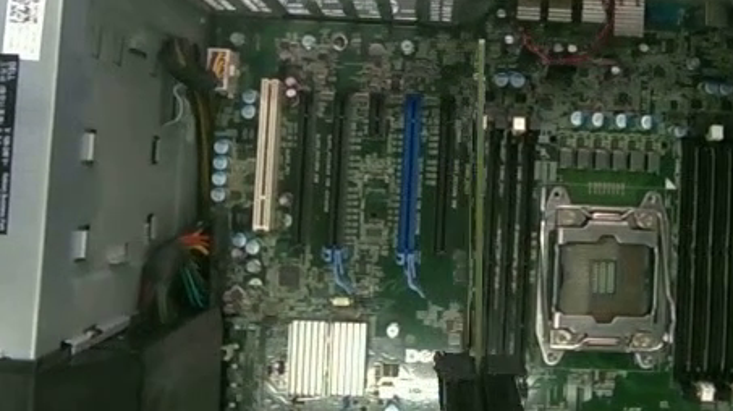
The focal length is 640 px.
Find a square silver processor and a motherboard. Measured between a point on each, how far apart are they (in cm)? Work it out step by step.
Square silver processor: pixel (602, 279), depth ≈ 36.9 cm
Motherboard: pixel (523, 185), depth ≈ 37.1 cm
Gap across the image ≈ 7.1 cm
Depth gap = 37.1 - 36.9 = 0.2 cm
Straight-line distance = √(gap across the image² + depth gap²) = √(7.1² + 0.2²) = 7.1 cm
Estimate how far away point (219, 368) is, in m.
0.338
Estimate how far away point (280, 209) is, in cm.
36.8
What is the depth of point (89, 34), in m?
0.247
